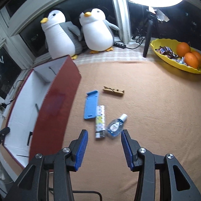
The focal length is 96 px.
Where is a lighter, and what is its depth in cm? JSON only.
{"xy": [100, 121], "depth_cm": 22.2}
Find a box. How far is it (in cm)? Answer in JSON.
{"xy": [56, 106], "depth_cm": 20.2}
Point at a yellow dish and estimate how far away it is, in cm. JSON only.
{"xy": [170, 61], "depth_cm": 22.9}
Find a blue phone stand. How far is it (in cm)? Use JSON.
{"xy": [91, 106], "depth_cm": 24.5}
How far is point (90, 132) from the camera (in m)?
0.23
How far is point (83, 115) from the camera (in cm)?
24.9
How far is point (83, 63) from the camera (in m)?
0.36
